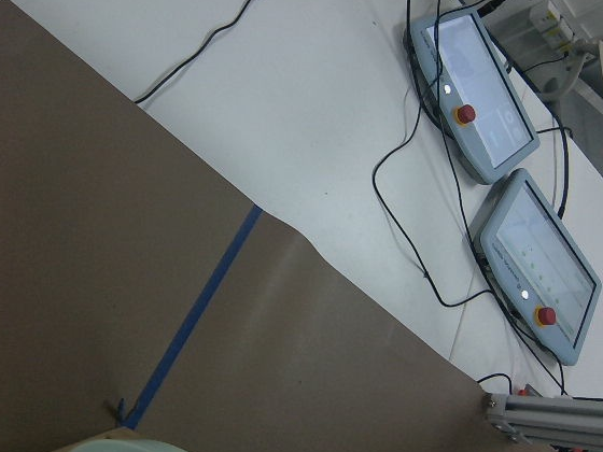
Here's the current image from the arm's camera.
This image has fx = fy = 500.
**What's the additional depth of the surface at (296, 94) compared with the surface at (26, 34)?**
Roughly 28.7 centimeters.

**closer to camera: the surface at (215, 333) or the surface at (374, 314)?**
Looks like the surface at (215, 333).

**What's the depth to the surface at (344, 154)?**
It's about 68.9 centimeters away.

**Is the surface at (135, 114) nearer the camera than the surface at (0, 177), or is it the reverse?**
That's the surface at (0, 177).

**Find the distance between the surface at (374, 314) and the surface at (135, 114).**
Around 30.3 centimeters.

